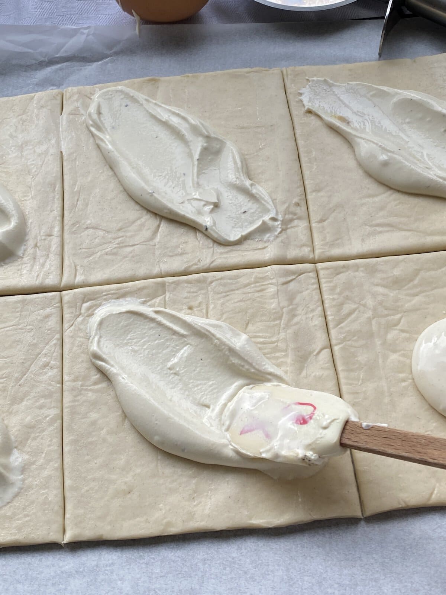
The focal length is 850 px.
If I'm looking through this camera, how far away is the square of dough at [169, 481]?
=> 33.3 cm.
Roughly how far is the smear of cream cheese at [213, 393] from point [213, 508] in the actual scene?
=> 4.5 cm.
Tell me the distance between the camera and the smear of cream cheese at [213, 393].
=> 34.0 cm.
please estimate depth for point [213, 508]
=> 32.8 cm.
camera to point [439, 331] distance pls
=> 34.4 cm.
